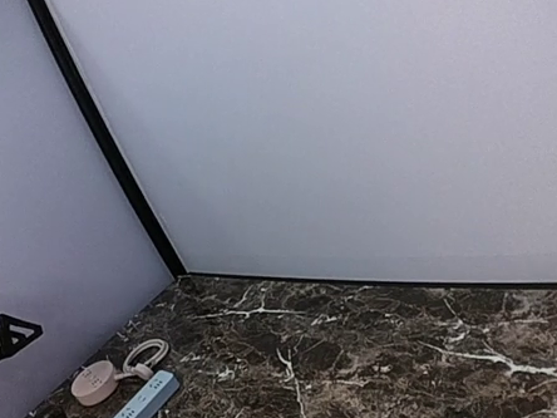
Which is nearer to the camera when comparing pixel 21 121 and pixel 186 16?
pixel 186 16

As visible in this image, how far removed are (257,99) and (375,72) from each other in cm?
21.5

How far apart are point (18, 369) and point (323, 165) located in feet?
2.53

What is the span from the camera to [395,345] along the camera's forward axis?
1.853ft

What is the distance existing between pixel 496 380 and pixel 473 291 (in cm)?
17.7

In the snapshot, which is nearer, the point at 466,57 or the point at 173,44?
the point at 466,57

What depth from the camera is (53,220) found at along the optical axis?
34.96 inches

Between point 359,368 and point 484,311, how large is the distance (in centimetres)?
19.3

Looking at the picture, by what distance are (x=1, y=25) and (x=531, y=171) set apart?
108.2cm

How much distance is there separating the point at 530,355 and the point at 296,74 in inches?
19.74

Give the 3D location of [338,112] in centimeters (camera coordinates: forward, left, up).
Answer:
(61.9, -8.8, 14.2)

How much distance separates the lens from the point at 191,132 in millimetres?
821

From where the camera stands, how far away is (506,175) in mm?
518

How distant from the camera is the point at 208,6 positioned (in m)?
0.64

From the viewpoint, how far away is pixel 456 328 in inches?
21.31

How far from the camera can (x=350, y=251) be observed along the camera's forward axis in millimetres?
746

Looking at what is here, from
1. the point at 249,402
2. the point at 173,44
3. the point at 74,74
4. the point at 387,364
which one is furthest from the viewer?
the point at 74,74

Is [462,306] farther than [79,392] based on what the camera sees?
No

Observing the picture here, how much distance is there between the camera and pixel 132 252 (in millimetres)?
1039

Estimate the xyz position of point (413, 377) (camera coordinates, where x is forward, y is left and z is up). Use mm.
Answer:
(500, -173, -211)

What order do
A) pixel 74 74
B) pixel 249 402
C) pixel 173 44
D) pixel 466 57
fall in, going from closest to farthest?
pixel 466 57
pixel 249 402
pixel 173 44
pixel 74 74

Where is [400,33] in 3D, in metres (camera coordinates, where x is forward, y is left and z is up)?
(0.502, -0.157, 0.222)

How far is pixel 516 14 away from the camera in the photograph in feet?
1.34
